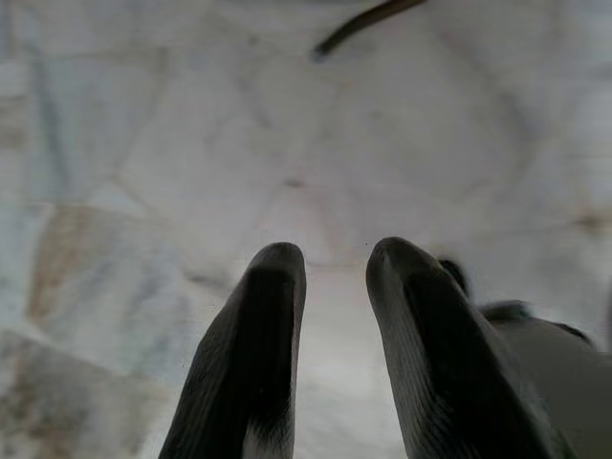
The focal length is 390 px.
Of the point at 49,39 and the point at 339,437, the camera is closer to the point at 339,437.
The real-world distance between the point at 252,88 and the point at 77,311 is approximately 60.2 cm.
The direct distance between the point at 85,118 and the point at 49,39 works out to 20.7 cm.
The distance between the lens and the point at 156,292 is 79.3 cm.
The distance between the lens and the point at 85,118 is 84.3 cm.
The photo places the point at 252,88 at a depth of 78.1 cm.
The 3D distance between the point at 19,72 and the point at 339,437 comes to 103.5 cm.
